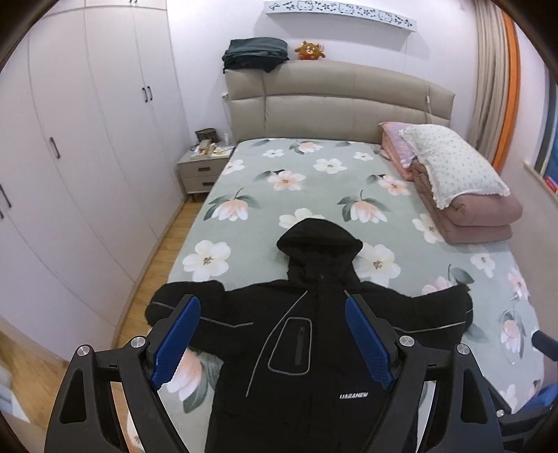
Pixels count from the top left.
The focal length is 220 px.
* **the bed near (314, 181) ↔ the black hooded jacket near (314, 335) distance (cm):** 81.2
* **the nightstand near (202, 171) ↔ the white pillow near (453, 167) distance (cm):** 178.9
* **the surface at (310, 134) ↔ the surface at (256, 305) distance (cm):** 137.7
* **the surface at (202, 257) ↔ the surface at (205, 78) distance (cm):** 167.6
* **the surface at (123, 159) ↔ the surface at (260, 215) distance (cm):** 105.7
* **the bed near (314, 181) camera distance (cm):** 112.2
